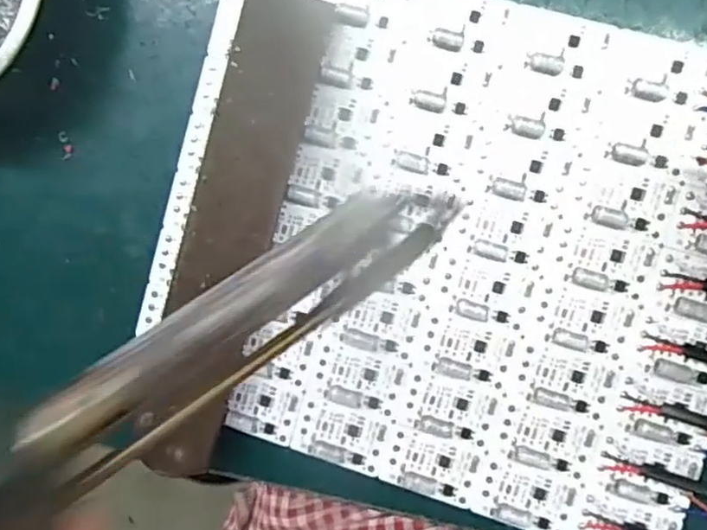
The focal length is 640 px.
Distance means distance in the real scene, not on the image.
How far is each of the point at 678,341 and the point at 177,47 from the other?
0.778 ft

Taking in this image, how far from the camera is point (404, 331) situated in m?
0.271

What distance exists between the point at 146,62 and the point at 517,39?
15.6 centimetres

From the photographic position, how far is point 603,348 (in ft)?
0.860

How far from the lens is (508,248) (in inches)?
10.27

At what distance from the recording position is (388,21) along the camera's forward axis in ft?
0.841

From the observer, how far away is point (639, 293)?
0.258 meters

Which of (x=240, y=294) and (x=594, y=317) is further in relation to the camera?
(x=594, y=317)

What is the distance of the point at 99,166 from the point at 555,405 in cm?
21.9

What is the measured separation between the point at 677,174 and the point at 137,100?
225mm

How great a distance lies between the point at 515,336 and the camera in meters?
0.266

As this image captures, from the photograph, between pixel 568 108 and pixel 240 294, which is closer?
pixel 240 294

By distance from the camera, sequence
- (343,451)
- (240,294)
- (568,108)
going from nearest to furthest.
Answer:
1. (240,294)
2. (568,108)
3. (343,451)

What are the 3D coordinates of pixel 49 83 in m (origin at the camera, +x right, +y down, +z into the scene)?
(-0.134, -0.081, 0.277)

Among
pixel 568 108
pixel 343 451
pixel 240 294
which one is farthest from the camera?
pixel 343 451

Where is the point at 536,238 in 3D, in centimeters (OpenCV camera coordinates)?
(7.4, -1.1, 26.0)

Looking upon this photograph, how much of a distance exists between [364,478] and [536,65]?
18.6 cm

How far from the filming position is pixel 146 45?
0.271m

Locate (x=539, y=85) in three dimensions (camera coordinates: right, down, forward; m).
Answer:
(0.074, -0.072, 0.252)

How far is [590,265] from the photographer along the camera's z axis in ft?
0.848

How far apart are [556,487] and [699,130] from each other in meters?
0.153

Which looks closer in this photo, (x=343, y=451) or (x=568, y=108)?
(x=568, y=108)

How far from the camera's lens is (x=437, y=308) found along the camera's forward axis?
26.9 cm
